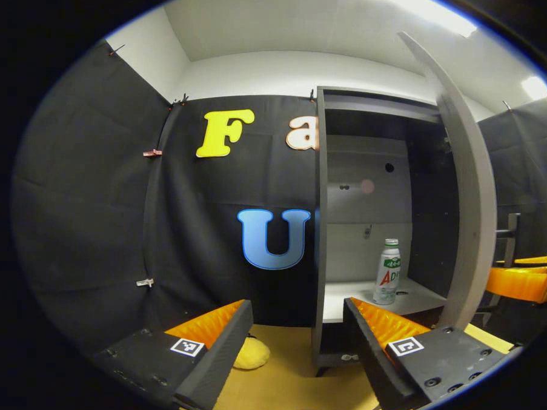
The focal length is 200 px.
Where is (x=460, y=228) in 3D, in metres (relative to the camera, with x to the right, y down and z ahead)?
(0.466, 0.062, 0.315)

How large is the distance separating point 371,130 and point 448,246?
0.50m

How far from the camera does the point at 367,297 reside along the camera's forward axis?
45.4 centimetres

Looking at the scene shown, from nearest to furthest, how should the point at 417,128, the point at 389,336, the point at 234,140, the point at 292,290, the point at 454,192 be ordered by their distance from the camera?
the point at 389,336
the point at 454,192
the point at 417,128
the point at 292,290
the point at 234,140

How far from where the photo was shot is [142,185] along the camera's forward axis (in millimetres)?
814

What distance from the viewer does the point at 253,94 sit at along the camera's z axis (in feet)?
3.17

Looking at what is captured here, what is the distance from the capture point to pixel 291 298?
0.78m

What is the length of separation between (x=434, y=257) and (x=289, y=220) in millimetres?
594

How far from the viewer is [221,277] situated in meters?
0.83

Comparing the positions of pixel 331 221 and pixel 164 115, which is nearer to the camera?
pixel 331 221

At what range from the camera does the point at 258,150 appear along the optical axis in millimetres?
897

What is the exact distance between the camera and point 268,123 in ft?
3.01

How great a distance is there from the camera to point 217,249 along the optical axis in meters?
0.85

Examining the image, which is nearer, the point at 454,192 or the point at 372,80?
the point at 454,192

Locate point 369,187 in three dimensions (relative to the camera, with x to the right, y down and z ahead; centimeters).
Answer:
(34.6, -7.5, 64.1)

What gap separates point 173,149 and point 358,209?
3.127 feet

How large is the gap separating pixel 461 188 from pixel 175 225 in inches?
43.69

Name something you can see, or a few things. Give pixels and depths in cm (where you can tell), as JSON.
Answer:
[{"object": "white bottle", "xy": [389, 272], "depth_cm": 40.7}, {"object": "cabinet", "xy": [371, 189], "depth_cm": 63.9}, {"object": "wooden table", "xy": [286, 383]}]
